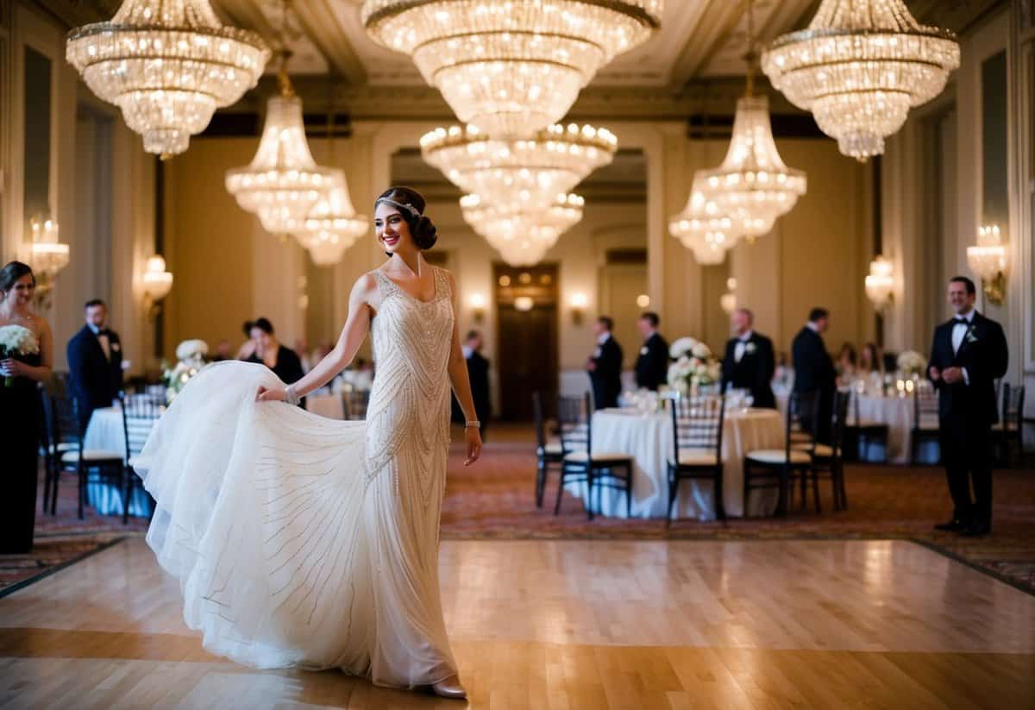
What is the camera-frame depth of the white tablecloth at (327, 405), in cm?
1223.4
